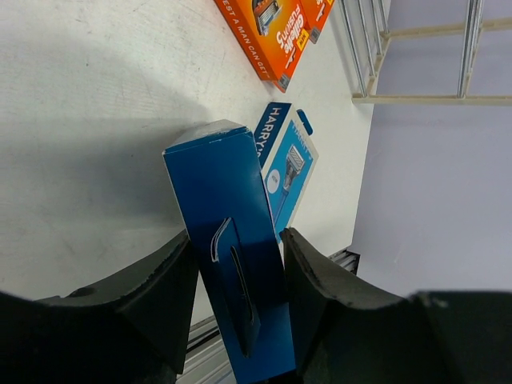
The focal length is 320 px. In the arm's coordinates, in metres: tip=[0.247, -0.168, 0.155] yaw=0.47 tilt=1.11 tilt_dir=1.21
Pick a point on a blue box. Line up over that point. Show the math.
Blue box: at (212, 163)
Where the gripper would land: (88, 192)
Error right in the image ≈ -0.028 m, after correcting for the viewing angle (in raw pixels, the point is right of the landing spot)
Error up in the image ≈ 0.036 m
Image right, in the arm's axes = (cos(yaw), sin(yaw)) = (cos(0.47), sin(0.47)) = (0.892, 0.453)
Image up, in the arm's axes = (-sin(yaw), cos(yaw)) = (-0.453, 0.892)
Move = error right × image right + error up × image up = -0.028 × (0.892, 0.453) + 0.036 × (-0.453, 0.892) = (-0.041, 0.019) m
Goal = tip + move = (0.247, -0.168) + (-0.041, 0.019) = (0.206, -0.149) m
Distance to move = √((-0.041)² + 0.019²) = 0.045 m
Lined up before the move (within 0.02 m)? 0.045 ≥ 0.02, so no
